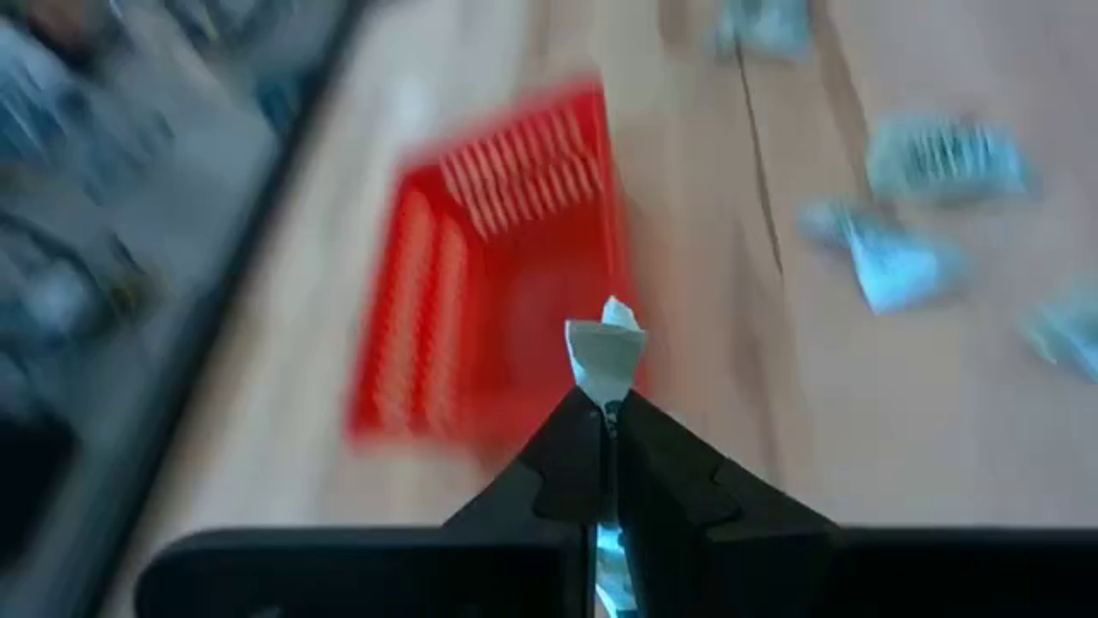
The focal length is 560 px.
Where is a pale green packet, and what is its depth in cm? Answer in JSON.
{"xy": [939, 160], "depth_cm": 19.9}
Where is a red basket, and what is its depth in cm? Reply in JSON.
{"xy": [505, 263], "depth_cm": 28.9}
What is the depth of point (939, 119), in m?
0.22
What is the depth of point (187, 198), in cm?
285.0
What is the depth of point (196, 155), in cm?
309.9
